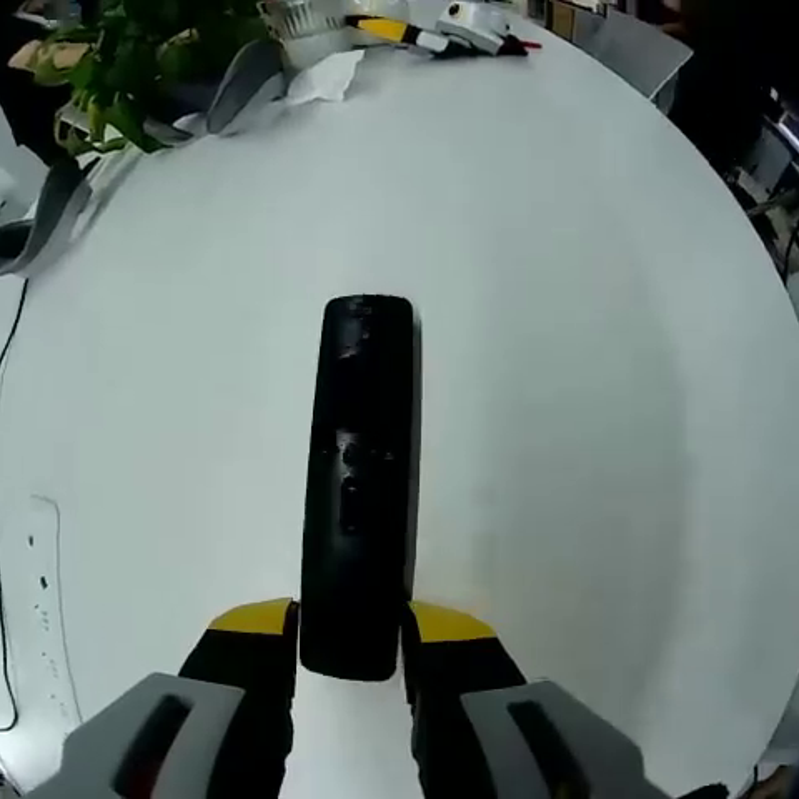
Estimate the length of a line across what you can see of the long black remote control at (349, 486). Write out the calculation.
Real size ~ 3.3 cm
Edges: (306, 485), (408, 489)
Size in pixels = sqrt((408 - 306)**2 + (489 - 485)**2) = 102 px
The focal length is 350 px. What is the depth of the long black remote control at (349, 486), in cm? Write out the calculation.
Distance from the camera = focal length * real size / size in pixels = 350 * 3.3 / 102 = 11.3 cm
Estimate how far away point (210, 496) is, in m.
0.146
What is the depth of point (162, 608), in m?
0.138
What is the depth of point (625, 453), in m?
0.115
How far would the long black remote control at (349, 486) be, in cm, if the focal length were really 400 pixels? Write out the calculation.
Distance from the camera = focal length * real size / size in pixels = 400 * 3.3 / 102 = 12.9 cm
